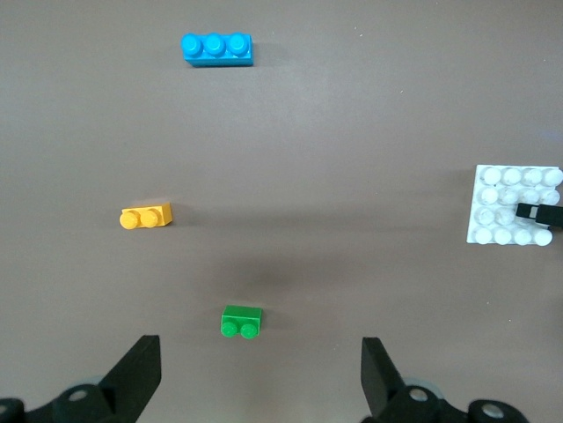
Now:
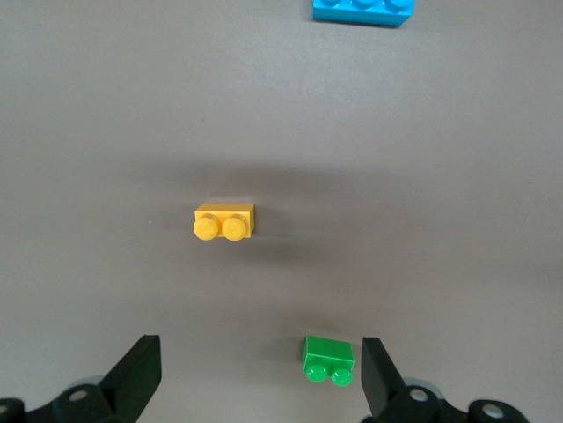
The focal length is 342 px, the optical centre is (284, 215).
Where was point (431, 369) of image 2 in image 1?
[330, 324]
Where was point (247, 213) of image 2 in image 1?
[160, 207]
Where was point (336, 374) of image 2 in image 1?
[243, 328]
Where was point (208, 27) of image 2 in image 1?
[120, 79]
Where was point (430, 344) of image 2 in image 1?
[325, 302]
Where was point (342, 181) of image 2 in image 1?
[232, 179]
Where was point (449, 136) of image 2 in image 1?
[304, 137]
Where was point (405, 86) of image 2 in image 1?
[265, 105]
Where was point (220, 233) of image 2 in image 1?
[140, 223]
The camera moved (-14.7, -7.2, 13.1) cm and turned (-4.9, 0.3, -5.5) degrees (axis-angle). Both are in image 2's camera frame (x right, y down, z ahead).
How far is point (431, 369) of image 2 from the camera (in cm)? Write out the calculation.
Match in image 1: (330, 324)
Lens distortion: small
With the camera's turn undone = (330, 324) rotated by (4.9, -0.3, 5.5) degrees = (318, 296)
Shift in x = 318 − 431 = -113 px
Pixels from centre = 318 − 284 = 34 px
Depth = (focal length × move right − pixels from centre × move ahead) ÷ shift = (342 × (-14.7) − 34 × 13.1) ÷ (-113) = (-5027.4 − 445.4) ÷ (-113) = -5472.8 ÷ (-113) = 48.4 cm
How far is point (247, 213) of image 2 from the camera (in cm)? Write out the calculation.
Match in image 1: (160, 207)
Lens distortion: small
With the camera's turn undone = (160, 207) rotated by (4.9, -0.3, 5.5) degrees = (160, 166)
Shift in x = 160 − 247 = -87 px
Pixels from centre = 160 − 284 = -124 px
Depth = (focal length × move right − pixels from centre × move ahead) ÷ shift = (342 × (-14.7) − (-124) × 13.1) ÷ (-87) = (-5027.4 − (-1624.4)) ÷ (-87) = -3403 ÷ (-87) = 39.1 cm
